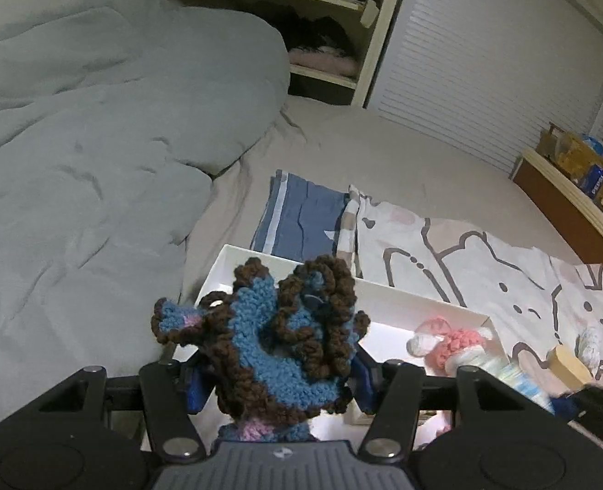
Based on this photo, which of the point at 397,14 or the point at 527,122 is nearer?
the point at 397,14

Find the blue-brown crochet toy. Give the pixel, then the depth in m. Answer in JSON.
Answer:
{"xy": [277, 336], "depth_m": 0.114}

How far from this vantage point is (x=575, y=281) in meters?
0.56

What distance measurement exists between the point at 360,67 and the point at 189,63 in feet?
1.96

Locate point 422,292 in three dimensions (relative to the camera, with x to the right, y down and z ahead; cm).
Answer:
(15.6, 5.9, 41.8)

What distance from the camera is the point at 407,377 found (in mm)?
91

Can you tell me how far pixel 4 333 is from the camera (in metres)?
0.14

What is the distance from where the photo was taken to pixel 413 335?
13.94 inches

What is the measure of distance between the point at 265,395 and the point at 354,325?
0.04 meters

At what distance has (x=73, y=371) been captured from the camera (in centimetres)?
16.8

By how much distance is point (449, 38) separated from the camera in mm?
891

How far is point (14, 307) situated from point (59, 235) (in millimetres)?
67

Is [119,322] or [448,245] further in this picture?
[448,245]

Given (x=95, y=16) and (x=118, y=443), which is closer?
(x=118, y=443)

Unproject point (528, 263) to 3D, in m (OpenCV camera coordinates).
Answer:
(0.448, 0.028, 0.568)

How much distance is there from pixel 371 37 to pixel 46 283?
103.5 cm

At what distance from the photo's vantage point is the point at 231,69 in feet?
2.19

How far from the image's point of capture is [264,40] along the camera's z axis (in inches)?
30.69
